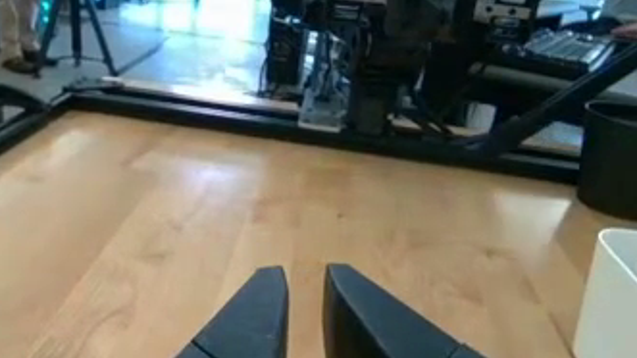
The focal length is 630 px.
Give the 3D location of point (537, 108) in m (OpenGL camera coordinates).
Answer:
(0.242, 0.078, -0.732)

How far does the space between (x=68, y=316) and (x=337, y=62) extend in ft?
1.591

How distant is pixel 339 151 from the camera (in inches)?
29.13

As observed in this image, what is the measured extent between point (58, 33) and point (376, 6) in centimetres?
430.7

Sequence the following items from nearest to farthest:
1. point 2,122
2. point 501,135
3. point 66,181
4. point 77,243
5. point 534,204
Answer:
point 77,243 < point 66,181 < point 2,122 < point 534,204 < point 501,135

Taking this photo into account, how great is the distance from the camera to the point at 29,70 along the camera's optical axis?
3708 mm

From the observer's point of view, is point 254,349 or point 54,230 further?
point 54,230

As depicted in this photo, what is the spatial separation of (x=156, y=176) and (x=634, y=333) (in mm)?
412

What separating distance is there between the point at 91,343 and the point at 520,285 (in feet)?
1.073

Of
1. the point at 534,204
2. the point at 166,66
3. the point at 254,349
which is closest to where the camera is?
the point at 254,349

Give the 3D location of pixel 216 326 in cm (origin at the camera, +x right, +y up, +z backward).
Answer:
(-1.3, -1.9, -7.9)

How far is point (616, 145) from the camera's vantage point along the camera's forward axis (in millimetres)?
652

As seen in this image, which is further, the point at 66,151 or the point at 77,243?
the point at 66,151

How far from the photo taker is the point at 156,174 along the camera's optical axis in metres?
0.596

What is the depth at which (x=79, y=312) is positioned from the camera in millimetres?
374

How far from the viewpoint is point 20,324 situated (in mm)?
351

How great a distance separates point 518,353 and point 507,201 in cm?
28.1

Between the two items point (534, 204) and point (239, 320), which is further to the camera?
point (534, 204)

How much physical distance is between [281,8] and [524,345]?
0.902 m

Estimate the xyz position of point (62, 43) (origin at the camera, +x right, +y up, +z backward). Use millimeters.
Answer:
(-1830, 970, -4286)

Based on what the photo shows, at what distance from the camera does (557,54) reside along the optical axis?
100.1cm

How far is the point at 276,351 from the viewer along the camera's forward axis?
2.90 inches

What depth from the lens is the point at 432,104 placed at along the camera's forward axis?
1.073m
